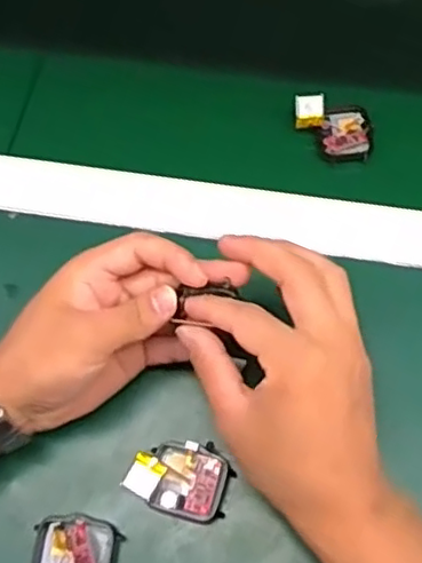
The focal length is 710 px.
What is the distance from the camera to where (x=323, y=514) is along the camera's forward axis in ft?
1.092

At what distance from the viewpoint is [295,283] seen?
0.354 metres

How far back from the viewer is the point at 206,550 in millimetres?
394

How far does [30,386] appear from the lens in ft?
1.219

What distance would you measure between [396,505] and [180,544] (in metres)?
0.125

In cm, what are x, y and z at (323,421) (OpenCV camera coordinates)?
(5.1, 6.4, 32.6)

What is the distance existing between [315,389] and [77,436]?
0.546ft

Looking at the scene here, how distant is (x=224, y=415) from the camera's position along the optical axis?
348 millimetres

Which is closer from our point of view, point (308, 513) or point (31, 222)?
point (308, 513)

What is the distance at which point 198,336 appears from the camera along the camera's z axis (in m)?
0.369

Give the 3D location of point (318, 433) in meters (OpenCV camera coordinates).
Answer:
(0.049, 0.069, 0.326)

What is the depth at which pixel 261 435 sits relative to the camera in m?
0.330

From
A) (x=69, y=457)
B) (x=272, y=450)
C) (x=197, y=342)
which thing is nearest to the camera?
(x=272, y=450)

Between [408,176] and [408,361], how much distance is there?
130 millimetres

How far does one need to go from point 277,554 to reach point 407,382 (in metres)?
0.123

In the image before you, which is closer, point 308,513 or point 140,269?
point 308,513

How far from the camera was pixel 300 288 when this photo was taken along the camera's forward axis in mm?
352

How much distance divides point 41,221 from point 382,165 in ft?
0.763

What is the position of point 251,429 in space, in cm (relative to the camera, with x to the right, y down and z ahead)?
(1.9, 6.9, 33.4)

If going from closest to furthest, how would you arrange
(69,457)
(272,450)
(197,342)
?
(272,450) → (197,342) → (69,457)

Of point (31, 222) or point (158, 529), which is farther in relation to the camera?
point (31, 222)

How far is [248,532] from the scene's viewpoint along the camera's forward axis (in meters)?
0.396

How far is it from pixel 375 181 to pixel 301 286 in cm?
16.1
